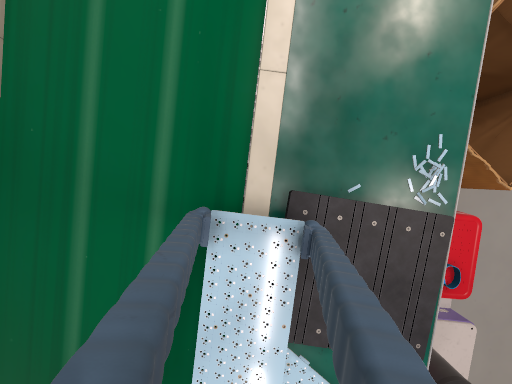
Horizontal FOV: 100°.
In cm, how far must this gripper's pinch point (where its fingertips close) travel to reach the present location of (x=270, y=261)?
4.5

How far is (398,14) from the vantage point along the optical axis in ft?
1.11

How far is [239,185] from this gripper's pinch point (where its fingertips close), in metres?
0.09

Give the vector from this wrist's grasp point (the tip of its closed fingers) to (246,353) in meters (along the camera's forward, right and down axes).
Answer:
(0.001, -0.013, 0.170)

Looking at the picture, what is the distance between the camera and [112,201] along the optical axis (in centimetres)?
35.8

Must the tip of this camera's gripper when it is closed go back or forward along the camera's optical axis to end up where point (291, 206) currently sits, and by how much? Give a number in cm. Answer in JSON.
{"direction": "forward", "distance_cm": 3.8}

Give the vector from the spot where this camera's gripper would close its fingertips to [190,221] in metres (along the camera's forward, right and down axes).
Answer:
(-0.064, -0.071, -0.022)

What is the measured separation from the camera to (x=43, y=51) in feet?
1.12

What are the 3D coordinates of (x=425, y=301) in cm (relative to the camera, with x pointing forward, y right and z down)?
(34.8, 27.3, 17.6)

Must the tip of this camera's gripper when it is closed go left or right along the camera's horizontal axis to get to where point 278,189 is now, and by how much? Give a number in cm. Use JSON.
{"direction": "right", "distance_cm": 3.7}

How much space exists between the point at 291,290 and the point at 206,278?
11.6 cm

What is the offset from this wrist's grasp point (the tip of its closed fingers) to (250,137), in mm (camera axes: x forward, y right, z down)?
(56, -9, -144)

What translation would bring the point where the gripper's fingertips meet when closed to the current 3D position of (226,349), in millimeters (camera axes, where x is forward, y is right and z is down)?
(-1, -41, 163)

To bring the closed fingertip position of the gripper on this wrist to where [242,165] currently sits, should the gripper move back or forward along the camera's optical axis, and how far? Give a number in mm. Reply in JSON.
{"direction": "forward", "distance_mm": 59}

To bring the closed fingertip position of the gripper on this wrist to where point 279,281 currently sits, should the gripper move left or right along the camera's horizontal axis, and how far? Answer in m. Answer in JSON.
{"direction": "right", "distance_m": 0.032}

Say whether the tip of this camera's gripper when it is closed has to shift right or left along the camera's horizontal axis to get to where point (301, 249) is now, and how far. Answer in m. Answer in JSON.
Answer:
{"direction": "right", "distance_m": 0.057}

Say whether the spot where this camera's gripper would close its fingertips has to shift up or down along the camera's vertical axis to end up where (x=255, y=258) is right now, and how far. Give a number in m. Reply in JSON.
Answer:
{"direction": "down", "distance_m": 0.035}

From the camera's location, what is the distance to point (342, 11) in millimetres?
336

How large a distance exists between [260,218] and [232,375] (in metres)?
0.22

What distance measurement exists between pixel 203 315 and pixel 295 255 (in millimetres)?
150
